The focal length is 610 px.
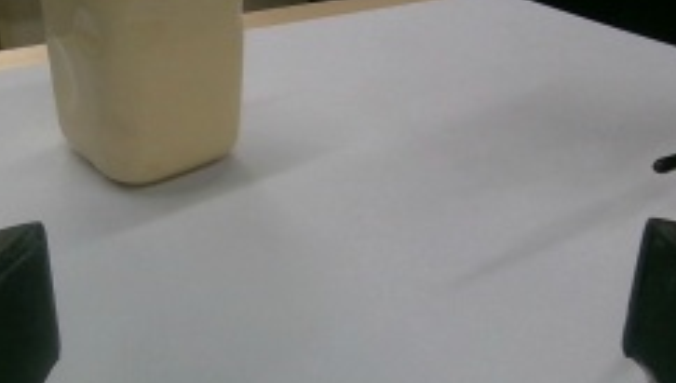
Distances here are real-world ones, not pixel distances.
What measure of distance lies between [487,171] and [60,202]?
0.239 meters

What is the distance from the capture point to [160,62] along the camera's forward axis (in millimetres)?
276

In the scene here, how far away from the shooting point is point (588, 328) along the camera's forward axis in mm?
262

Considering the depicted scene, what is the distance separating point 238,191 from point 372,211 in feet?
0.234

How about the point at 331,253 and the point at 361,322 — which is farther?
the point at 331,253

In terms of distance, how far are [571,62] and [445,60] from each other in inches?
4.49

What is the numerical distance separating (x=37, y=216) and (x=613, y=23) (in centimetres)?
111.8

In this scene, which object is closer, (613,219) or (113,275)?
(113,275)

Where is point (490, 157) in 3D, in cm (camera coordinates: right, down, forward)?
(9.2, -2.0, 38.4)

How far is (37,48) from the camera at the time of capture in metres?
0.514

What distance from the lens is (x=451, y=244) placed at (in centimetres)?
30.2

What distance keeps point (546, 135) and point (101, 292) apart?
306mm

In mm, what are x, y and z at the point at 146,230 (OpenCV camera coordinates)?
(-92, 19, 282)

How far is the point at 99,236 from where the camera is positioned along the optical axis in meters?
0.274

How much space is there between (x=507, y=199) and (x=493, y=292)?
0.082 metres

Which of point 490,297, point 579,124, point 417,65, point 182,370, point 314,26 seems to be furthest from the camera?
point 314,26

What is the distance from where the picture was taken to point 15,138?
0.338 meters

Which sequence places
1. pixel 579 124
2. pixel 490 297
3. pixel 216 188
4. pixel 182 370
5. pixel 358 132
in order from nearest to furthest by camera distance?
pixel 182 370 < pixel 490 297 < pixel 216 188 < pixel 358 132 < pixel 579 124

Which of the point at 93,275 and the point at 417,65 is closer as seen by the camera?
the point at 93,275

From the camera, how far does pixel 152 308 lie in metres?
0.239

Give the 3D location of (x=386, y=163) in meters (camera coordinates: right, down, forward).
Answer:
(0.028, -0.016, 0.362)

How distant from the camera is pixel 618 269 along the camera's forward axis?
30.1cm

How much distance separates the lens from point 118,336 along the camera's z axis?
0.738 feet
